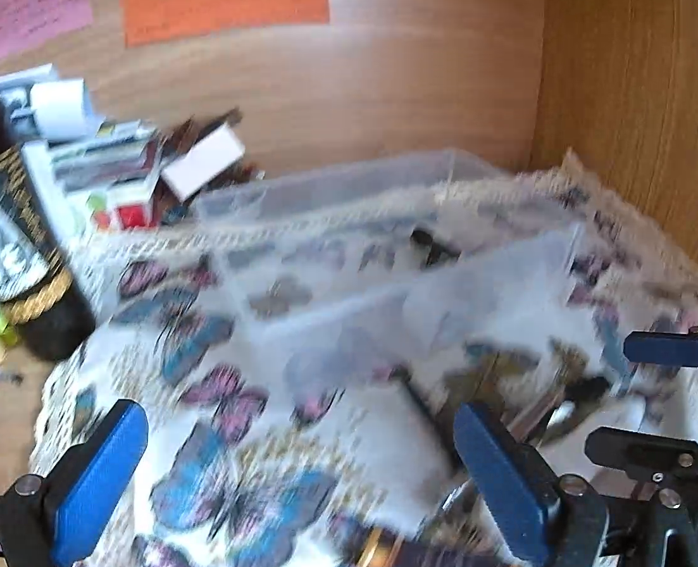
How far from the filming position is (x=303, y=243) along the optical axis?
356 mm

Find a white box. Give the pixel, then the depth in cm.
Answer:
(206, 155), 31.3 cm

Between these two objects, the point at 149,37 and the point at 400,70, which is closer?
the point at 149,37

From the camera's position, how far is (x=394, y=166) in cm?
34.3

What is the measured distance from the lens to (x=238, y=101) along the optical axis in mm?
361

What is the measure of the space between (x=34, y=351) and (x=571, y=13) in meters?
0.690

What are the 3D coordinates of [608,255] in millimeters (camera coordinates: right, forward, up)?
(286, 357, 32)

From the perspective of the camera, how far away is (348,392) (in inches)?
8.92

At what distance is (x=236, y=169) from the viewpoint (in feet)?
1.160

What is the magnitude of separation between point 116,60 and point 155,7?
0.065 meters

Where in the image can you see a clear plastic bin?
(402, 292)

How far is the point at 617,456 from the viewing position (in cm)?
12.2

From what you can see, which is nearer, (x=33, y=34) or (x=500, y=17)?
(x=33, y=34)

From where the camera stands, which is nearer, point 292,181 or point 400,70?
point 292,181

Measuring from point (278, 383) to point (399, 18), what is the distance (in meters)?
0.398

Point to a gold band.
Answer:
[377, 552]

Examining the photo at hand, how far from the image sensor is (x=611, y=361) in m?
0.247

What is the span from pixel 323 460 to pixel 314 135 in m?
0.343

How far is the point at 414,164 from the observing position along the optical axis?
0.353 metres

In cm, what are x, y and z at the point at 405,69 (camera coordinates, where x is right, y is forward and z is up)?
(7.2, 40.2, 24.8)
